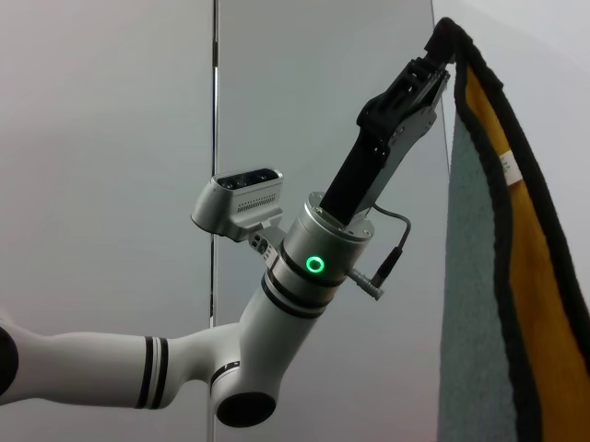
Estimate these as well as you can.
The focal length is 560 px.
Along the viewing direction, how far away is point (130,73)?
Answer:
About 0.812 m from the camera.
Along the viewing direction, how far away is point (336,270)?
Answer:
About 0.420 m from the camera.
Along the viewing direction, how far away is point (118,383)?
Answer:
About 0.416 m from the camera.
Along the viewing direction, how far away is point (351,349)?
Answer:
About 0.789 m from the camera.
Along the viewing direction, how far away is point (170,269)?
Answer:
About 0.747 m from the camera.
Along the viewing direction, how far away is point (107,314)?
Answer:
About 0.706 m from the camera.
